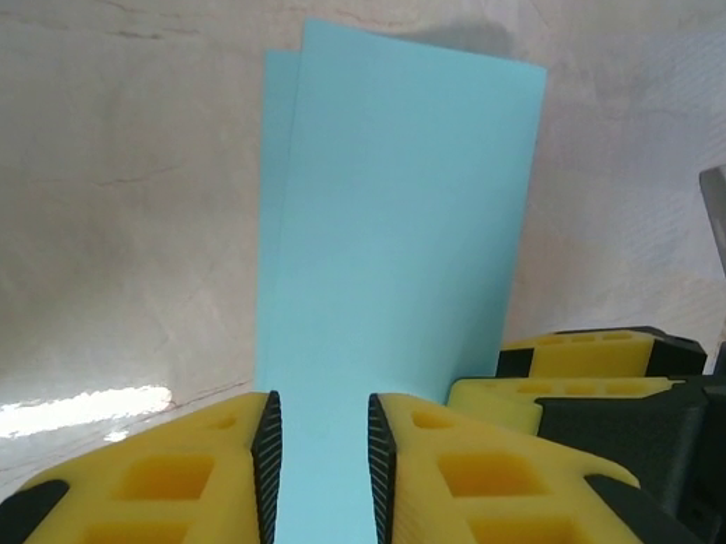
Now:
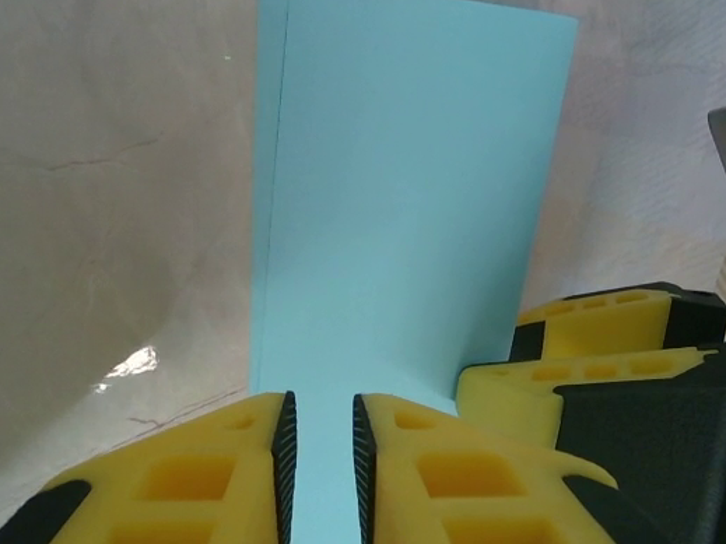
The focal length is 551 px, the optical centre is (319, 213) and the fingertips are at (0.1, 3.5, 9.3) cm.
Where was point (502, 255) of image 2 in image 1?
[484, 277]
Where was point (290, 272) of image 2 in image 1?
[291, 282]
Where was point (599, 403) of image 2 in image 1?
[574, 414]
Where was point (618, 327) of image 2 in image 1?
[603, 359]
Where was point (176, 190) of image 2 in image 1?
[195, 208]
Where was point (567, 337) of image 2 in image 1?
[554, 363]
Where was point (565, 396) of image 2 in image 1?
[545, 406]
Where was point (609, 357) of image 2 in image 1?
[589, 379]
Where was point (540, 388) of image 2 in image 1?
[524, 398]
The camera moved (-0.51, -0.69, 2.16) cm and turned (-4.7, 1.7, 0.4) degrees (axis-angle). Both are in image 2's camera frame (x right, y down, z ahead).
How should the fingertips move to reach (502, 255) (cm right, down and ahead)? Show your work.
Same point in image 1: (484, 277)
Lens distortion: small
With the camera's turn undone = (484, 277) rotated by (4.7, -1.7, -0.4) degrees = (466, 230)
Parallax in x = 466 - 502 = -36 px
Pixels from centre = 466 - 319 = 147 px
Depth = (focal length * move right - pixels from centre * move ahead) / parallax = (551 * (-0.51) - 147 * 2.16) / (-36) = (-281.01 - 317.52) / (-36) = -598.53 / (-36) = 16.6 cm
Right of the camera = (x - centre x) * depth / focal length = (502 - 319) * 16.6 / 551 = 5.5 cm
Down from the camera = (y - centre y) * depth / focal length = (255 - 213) * 16.6 / 551 = 1.3 cm
Offset = (right, down, depth) - fingertips = (5.5, 1.3, 16.6) - (0.1, 3.5, 9.3) = (5.4, -2.2, 7.3) cm
Would closing now pinch that exact spot? no
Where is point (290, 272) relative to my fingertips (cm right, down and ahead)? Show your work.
Same point in image 1: (291, 282)
Lens distortion: small
With the camera's turn undone = (291, 282) rotated by (4.7, -1.7, -0.4) degrees = (275, 237)
Parallax in y = 237 - 272 = -35 px
Pixels from centre = 237 - 213 = 24 px
Depth = (focal length * move down - pixels from centre * move ahead) / parallax = (551 * (-0.69) - 24 * 2.16) / (-35) = (-380.19 - 51.84) / (-35) = -432.03 / (-35) = 12.3 cm
Right of the camera = (x - centre x) * depth / focal length = (290 - 319) * 12.3 / 551 = -0.6 cm
Down from the camera = (y - centre y) * depth / focal length = (272 - 213) * 12.3 / 551 = 1.3 cm
Offset = (right, down, depth) - fingertips = (-0.6, 1.3, 12.3) - (0.1, 3.5, 9.3) = (-0.7, -2.2, 3.0) cm
Would closing now pinch that exact spot? no
